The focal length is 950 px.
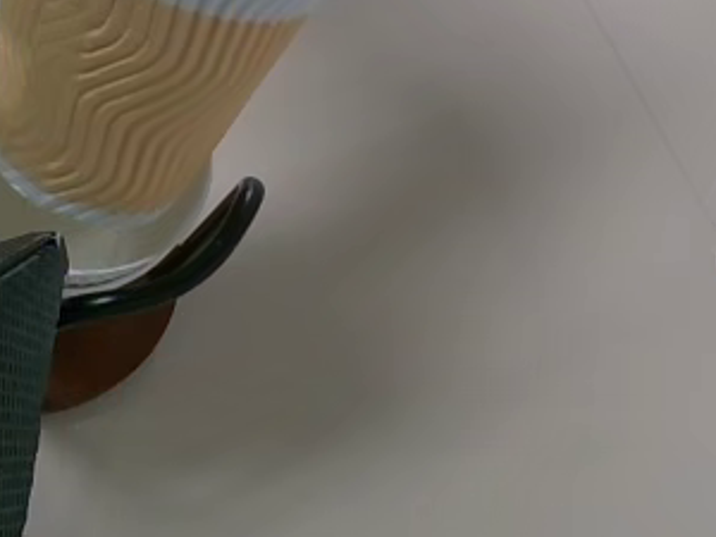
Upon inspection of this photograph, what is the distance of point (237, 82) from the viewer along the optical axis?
20.6cm

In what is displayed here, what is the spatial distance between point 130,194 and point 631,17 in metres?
0.371

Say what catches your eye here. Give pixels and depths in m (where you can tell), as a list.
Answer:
- holder (82, 332)
- held cup (151, 44): 0.186 m

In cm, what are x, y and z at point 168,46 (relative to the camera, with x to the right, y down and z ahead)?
(-3.9, -4.5, 18.7)

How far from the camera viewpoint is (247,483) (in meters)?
0.343

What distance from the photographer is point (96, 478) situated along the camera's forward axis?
32.3cm

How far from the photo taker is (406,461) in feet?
1.223

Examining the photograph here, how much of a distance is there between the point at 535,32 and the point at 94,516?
0.314 m

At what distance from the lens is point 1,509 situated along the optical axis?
0.272ft

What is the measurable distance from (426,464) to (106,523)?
0.124 metres

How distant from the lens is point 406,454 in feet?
1.225

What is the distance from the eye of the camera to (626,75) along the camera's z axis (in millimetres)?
500

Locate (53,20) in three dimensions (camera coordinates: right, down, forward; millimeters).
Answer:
(-63, -51, 188)

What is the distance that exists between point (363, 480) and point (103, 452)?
0.098 m

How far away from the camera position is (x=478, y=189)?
0.431m
